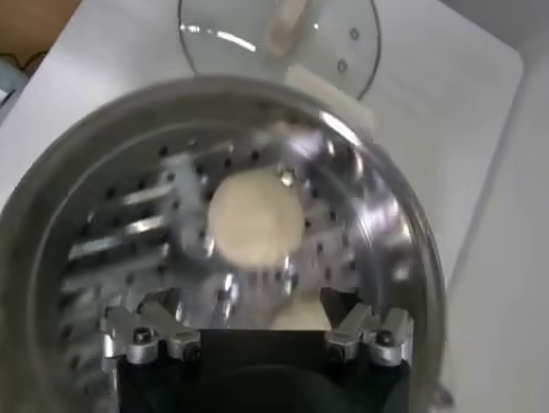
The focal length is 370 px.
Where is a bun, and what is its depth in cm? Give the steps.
Pixel: (253, 220)
Opposite edges: (207, 218), (304, 218)
Size in pixels = 304 - 207 = 97 px
True size: about 7.3 cm
Depth = focal length * true size / size in pixels = 370 * 7.3 / 97 = 27.8 cm
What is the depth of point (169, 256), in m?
0.292
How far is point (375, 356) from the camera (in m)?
0.146
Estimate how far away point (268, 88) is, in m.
0.259
